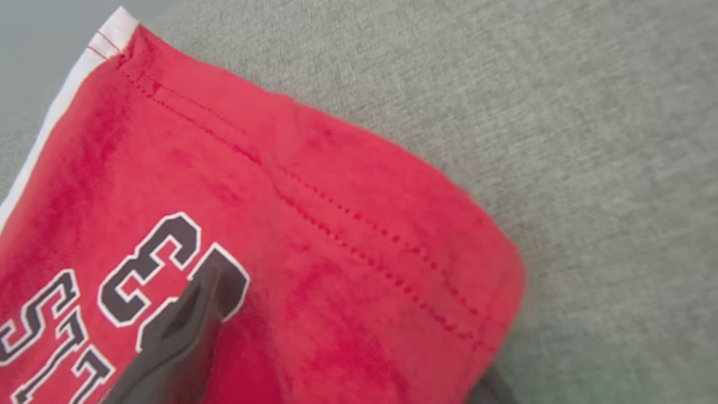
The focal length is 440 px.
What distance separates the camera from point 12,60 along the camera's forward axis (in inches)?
21.09

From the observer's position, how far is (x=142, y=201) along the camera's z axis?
134 mm

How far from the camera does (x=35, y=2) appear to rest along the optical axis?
0.48 metres

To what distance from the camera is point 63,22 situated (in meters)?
0.51

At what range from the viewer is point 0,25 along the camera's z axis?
1.604 feet

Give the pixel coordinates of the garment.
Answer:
(313, 236)
